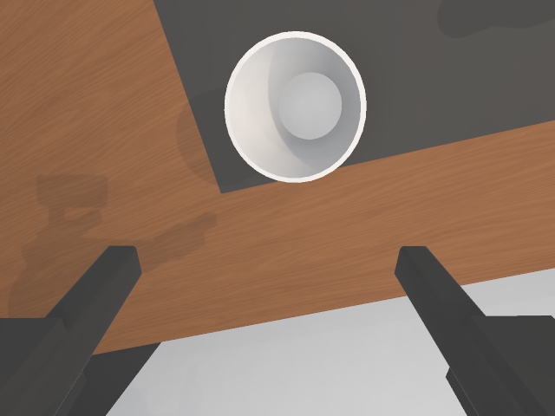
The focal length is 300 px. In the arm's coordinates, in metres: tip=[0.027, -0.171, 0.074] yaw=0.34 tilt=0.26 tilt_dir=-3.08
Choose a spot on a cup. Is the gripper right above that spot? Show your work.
Cup: at (295, 107)
Going straight down, the gripper lands at: (317, 162)
Error right in the picture ≈ -0.020 m
Error up in the picture ≈ 0.047 m
Picture right, in the arm's axes = (cos(yaw), sin(yaw)) = (cos(0.34), sin(0.34)) = (0.943, 0.333)
Picture up, in the arm's axes = (-sin(yaw), cos(yaw)) = (-0.333, 0.943)
Move = error right × picture right + error up × picture up = -0.020 × (0.943, 0.333) + 0.047 × (-0.333, 0.943) = (-0.035, 0.038) m
New position = tip + move = (0.027, -0.171) + (-0.035, 0.038) = (-0.008, -0.133) m
Length of the move = √((-0.035)² + 0.038²) = 0.052 m
Lined up (within 0.02 m)? 0.052 ≥ 0.02, so no
